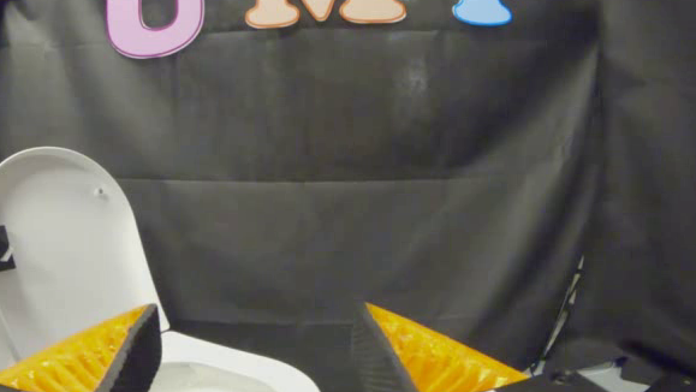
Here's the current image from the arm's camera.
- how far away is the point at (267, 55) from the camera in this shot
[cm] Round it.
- About 74 centimetres.
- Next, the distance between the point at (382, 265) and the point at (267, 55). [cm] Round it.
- Roughly 56 centimetres.
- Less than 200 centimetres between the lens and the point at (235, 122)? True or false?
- true
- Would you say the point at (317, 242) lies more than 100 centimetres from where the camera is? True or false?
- false
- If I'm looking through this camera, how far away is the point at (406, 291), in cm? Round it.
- About 86 centimetres from the camera.
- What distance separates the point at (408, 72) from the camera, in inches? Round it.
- Its depth is about 30 inches.
